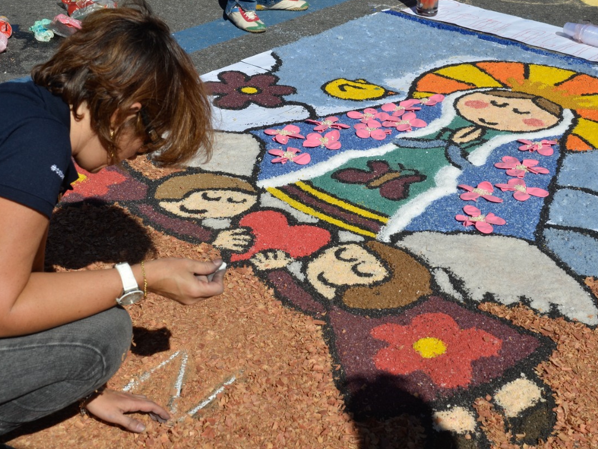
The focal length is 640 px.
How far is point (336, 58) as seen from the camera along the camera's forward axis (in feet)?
15.3

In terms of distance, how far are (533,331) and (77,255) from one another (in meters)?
1.80

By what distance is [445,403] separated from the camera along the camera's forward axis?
6.64 feet

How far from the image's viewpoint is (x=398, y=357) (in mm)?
2191

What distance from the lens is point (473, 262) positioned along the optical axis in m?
2.67

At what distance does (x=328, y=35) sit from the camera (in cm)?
502

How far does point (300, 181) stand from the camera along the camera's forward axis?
3212 millimetres

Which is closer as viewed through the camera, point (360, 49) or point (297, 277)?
point (297, 277)

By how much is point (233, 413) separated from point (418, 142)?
2092 mm

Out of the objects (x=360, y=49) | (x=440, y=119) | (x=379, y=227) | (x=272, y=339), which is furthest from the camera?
(x=360, y=49)

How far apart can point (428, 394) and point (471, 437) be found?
7.6 inches

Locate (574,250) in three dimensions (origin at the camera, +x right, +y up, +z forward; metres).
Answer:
(1.19, -0.11, 2.76)

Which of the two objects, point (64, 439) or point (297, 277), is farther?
point (297, 277)

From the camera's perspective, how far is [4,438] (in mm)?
1899

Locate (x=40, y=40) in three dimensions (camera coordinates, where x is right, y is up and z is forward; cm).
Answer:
(-194, 138, 482)

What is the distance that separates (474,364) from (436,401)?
226 millimetres

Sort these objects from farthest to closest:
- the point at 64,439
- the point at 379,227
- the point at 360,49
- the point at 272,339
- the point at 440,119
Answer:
1. the point at 360,49
2. the point at 440,119
3. the point at 379,227
4. the point at 272,339
5. the point at 64,439

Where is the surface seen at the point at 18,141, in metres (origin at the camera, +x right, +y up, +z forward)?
(-0.61, 0.18, 1.40)

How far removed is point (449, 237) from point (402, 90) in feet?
5.36

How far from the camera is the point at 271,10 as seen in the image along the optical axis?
568cm

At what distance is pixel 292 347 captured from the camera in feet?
7.28

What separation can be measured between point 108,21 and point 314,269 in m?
1.35

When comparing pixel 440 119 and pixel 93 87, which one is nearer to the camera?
pixel 93 87
